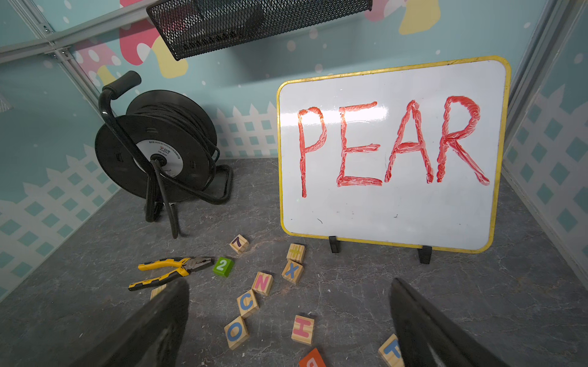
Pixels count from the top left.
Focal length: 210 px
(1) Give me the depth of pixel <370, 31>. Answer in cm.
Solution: 46 cm
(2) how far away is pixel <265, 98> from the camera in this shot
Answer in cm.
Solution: 60 cm
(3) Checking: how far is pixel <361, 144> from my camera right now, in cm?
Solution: 36 cm
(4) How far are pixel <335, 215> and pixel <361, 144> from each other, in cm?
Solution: 13 cm
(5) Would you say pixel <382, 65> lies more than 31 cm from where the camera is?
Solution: yes
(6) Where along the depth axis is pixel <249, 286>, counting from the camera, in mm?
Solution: 390 mm
